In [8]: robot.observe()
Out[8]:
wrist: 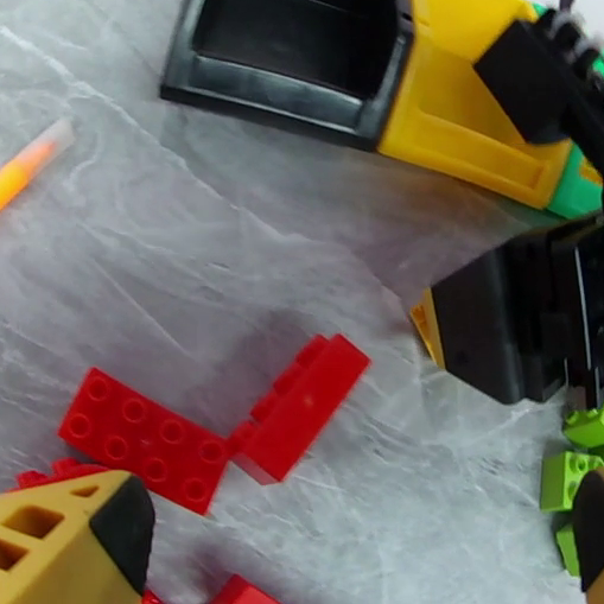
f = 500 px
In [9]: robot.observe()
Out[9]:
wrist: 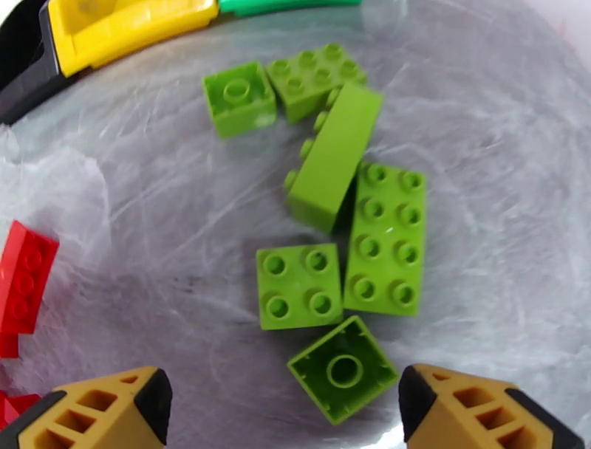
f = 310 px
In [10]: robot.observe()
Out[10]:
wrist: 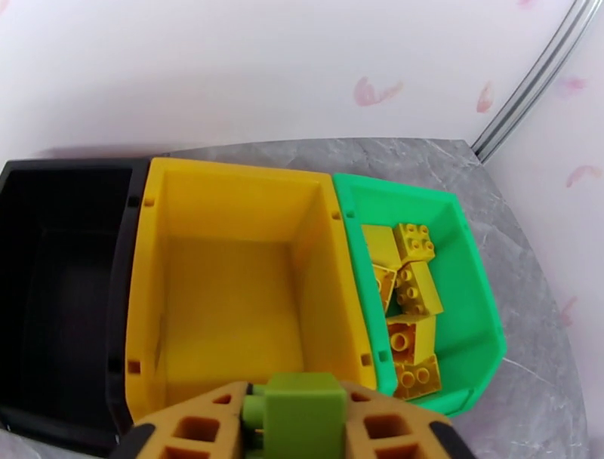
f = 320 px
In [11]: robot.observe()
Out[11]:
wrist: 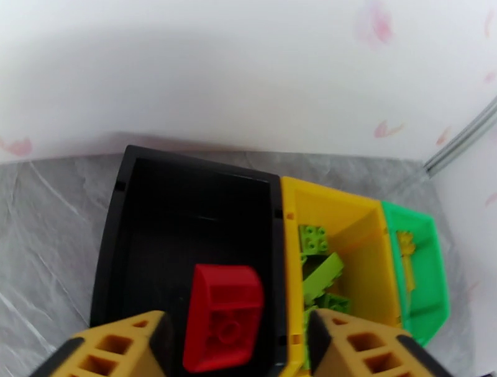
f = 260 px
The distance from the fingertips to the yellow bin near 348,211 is 18.4 centimeters.
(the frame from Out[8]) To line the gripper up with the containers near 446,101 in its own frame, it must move 2.4 centimeters up.
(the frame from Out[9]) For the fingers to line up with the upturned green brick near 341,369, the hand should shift 1.9 centimeters to the right.
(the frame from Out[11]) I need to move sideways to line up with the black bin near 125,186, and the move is 7.7 centimeters to the left.
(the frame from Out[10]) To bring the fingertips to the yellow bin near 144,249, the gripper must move 7.7 centimeters to the left, 1.0 centimeters up and 7.2 centimeters forward.
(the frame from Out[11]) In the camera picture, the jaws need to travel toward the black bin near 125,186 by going up.
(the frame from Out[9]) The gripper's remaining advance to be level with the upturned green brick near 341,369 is 1.6 centimeters.
